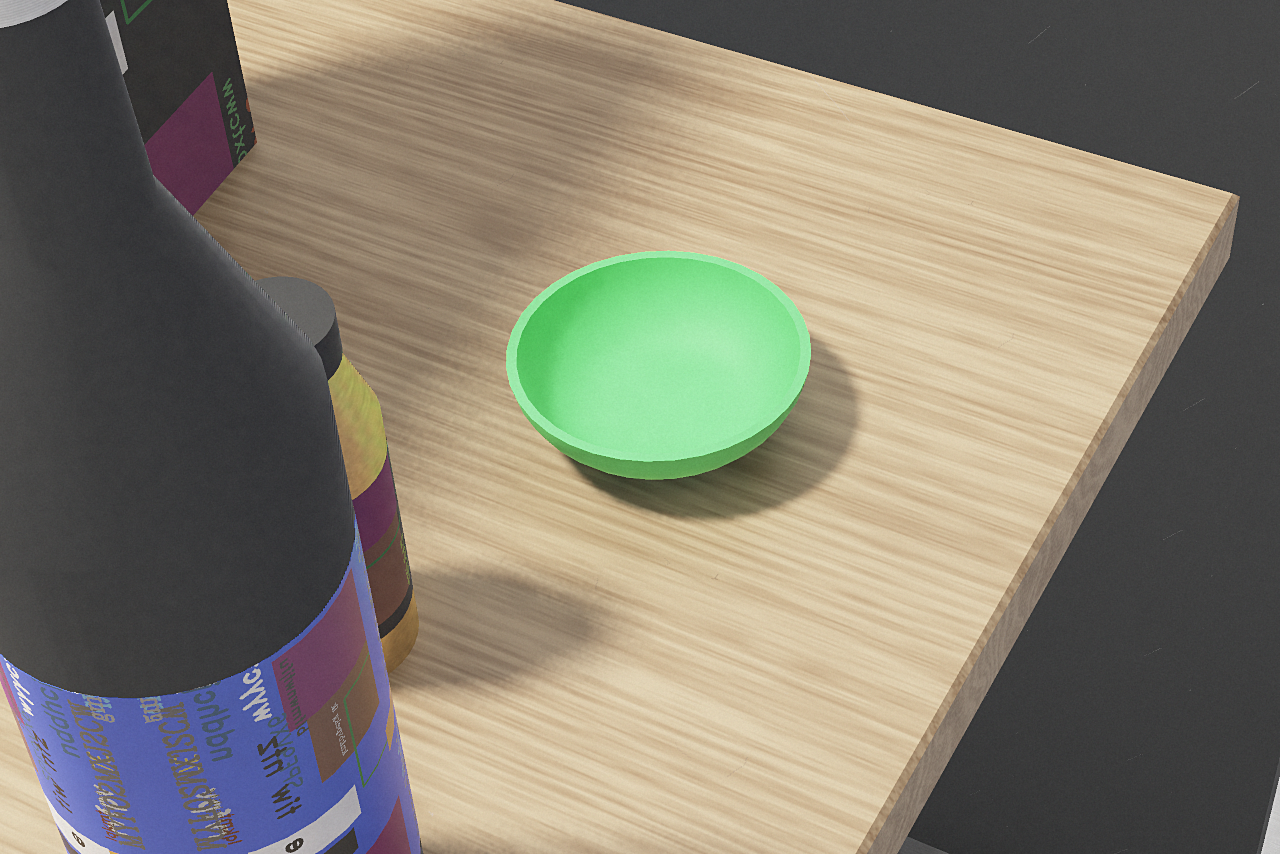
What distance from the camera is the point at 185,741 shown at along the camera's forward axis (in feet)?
1.46

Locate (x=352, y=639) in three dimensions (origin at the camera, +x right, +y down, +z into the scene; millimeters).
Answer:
(-57, 42, 463)

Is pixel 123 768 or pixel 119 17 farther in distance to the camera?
pixel 119 17

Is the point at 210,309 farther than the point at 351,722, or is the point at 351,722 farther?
the point at 351,722

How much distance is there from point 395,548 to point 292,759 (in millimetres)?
148

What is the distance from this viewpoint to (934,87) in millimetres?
1199

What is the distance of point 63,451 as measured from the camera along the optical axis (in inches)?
15.74

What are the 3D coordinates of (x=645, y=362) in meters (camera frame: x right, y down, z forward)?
(0.002, -0.019, 0.701)

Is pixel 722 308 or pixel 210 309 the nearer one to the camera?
pixel 210 309

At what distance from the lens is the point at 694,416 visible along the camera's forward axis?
26.94 inches

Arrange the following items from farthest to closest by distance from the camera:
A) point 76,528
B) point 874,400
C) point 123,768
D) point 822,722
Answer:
point 874,400 > point 822,722 > point 123,768 > point 76,528

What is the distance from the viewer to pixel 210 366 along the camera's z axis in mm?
405

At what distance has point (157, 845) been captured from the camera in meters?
0.47

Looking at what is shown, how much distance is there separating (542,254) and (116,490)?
353 millimetres

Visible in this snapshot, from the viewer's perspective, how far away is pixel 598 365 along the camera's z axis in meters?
0.70

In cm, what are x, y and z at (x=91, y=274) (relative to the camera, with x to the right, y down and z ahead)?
(-9.1, -2.5, 38.9)

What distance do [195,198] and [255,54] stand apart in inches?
3.41

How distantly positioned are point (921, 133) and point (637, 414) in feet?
0.53

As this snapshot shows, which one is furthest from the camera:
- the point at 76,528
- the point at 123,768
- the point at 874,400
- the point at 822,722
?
the point at 874,400

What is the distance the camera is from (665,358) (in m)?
0.70

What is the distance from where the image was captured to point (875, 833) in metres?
0.58

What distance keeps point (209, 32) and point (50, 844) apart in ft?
0.91

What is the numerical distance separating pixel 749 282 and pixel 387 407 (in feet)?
0.38
